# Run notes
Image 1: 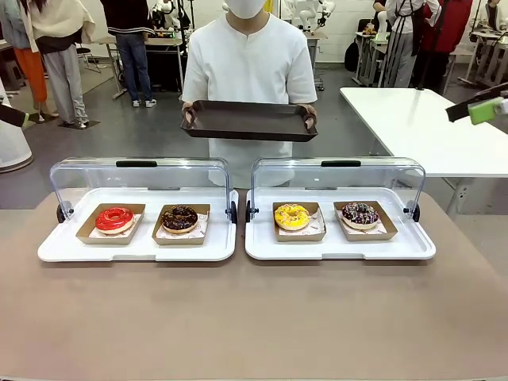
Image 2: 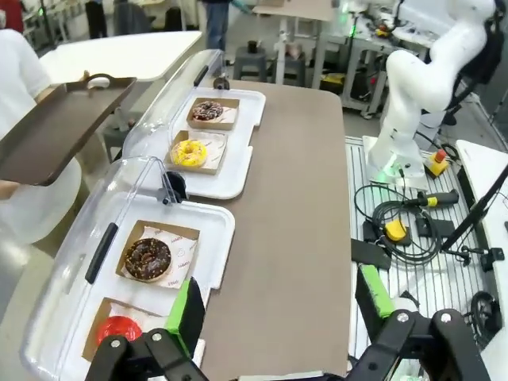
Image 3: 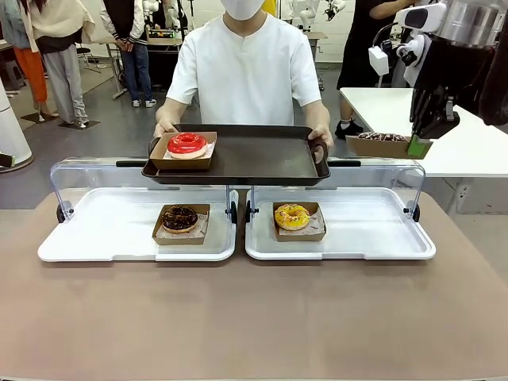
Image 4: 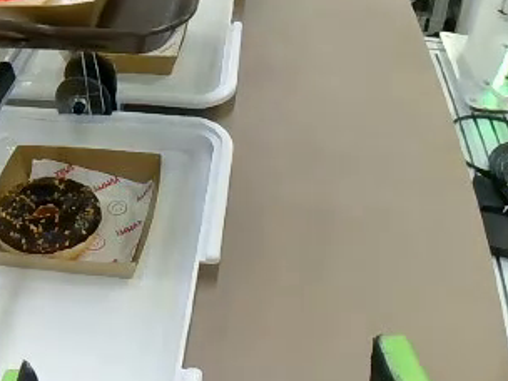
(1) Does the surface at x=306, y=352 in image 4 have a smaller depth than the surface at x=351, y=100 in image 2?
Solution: yes
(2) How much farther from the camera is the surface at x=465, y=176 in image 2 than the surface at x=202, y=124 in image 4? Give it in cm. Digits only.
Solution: 42.4
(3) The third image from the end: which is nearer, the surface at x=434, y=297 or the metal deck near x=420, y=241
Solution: surface at x=434, y=297
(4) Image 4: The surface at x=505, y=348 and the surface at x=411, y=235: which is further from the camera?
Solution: surface at x=411, y=235
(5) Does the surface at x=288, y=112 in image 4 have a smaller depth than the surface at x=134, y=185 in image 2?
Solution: no
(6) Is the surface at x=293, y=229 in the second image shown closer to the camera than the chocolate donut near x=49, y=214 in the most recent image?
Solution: no
